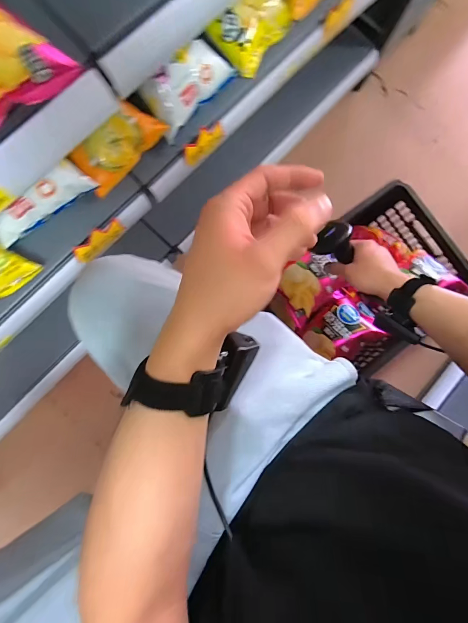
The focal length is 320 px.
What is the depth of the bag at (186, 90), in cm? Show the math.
Edges: (215, 51), (153, 115)
Actual size: about 14.5 cm
Apparent size = sqrt((215 - 153)^2 + (115 - 51)^2) = 89 px
Distance = focal length * actual size / apparent size = 320 * 14.5 / 89 = 52.1 cm
